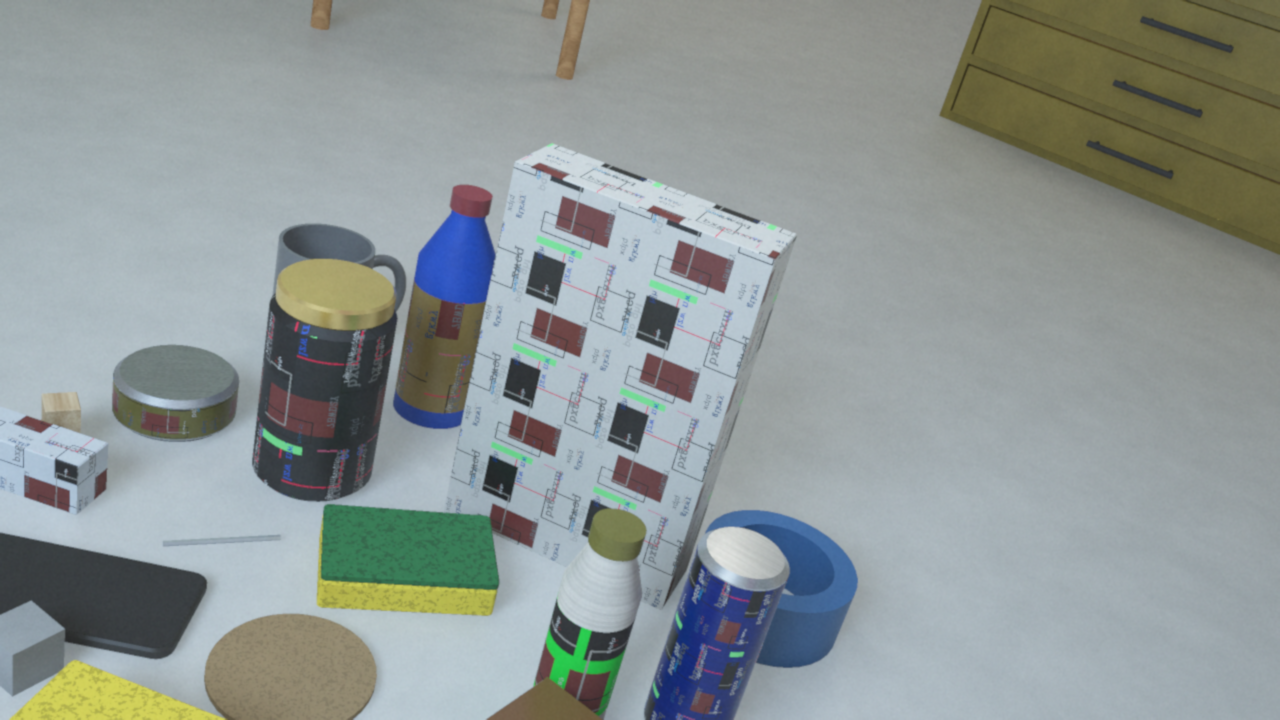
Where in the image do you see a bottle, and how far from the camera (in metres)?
[446, 314], 0.896 metres

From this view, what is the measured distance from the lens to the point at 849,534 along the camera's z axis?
0.96 meters

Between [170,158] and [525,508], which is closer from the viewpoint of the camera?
[525,508]

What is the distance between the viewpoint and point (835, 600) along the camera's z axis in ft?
2.61

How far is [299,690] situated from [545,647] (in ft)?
0.46

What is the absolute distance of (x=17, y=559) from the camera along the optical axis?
70.3 centimetres

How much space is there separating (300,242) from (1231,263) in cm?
152.7

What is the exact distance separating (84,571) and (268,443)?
14.4cm

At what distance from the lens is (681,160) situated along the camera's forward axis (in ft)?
5.53

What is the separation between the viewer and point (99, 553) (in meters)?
0.72

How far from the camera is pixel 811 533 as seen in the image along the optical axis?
2.811 ft

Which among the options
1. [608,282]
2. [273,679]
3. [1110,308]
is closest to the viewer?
[273,679]

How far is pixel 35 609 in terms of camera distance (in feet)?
2.12

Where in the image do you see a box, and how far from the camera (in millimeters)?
(611, 360), 759 millimeters

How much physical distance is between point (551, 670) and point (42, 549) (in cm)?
31.4

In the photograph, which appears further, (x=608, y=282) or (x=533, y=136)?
(x=533, y=136)

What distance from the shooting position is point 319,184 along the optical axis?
1.31 metres

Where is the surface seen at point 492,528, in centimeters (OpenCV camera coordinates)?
(-10.4, 11.8, 84.4)

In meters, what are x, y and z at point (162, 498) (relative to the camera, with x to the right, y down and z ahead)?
(-0.316, 0.092, 0.794)
